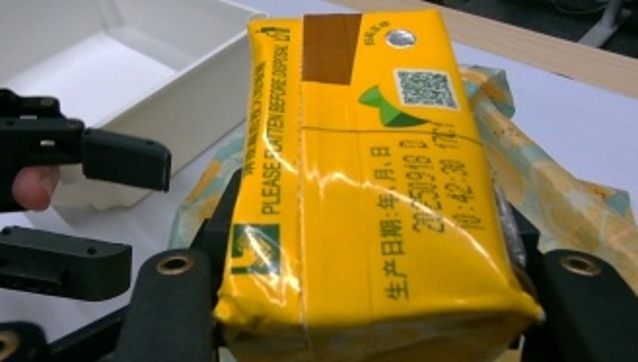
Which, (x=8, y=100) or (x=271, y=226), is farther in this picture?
(x=8, y=100)

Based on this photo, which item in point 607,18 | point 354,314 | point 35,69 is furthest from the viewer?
point 607,18

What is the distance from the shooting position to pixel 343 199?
0.072 meters

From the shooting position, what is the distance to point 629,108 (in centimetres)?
33.2

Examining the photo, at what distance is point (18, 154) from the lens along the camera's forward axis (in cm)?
17.8

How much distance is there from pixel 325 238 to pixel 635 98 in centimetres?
38.8

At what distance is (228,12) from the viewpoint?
1.159ft

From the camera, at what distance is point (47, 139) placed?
17.5 centimetres

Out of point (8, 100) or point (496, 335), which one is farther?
point (8, 100)

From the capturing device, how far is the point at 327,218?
2.76 inches

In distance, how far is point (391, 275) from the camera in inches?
2.53

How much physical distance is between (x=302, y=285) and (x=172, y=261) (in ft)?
0.076

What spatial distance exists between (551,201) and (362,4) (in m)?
0.378

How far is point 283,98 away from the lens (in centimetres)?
8.6

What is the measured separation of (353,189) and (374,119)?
1.6 centimetres

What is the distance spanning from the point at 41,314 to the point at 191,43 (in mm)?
274

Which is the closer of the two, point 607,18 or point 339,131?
point 339,131

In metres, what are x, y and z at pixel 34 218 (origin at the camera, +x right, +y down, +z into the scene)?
(-0.219, 0.029, 0.322)

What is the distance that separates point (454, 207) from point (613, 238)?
14.8 cm

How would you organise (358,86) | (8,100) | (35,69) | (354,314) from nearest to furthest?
(354,314) < (358,86) < (8,100) < (35,69)

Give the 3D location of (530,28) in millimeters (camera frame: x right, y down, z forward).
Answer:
(782, -566, 1544)

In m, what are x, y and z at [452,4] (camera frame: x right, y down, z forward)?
(0.549, -0.725, 1.715)

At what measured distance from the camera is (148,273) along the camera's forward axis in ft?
0.220
